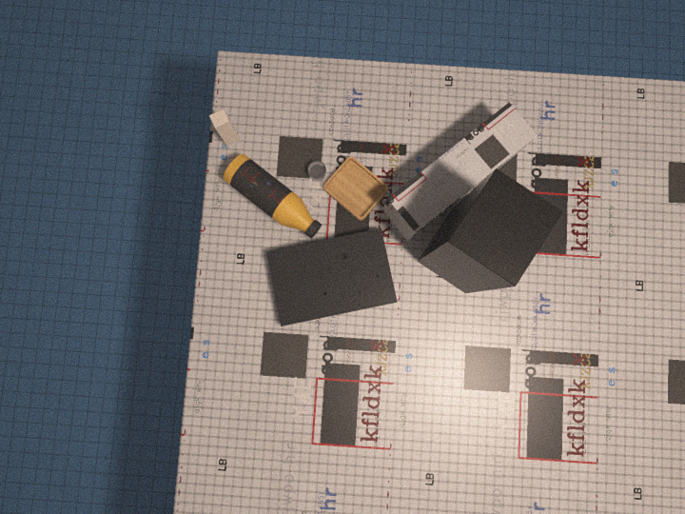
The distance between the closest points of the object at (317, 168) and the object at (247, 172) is 1.6 inches.
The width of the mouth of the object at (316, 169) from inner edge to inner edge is 1.1 inches.
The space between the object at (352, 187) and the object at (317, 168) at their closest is 0.4 inches.
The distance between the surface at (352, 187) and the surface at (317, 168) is 2.8 inches.
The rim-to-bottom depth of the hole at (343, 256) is 0.3 inches.
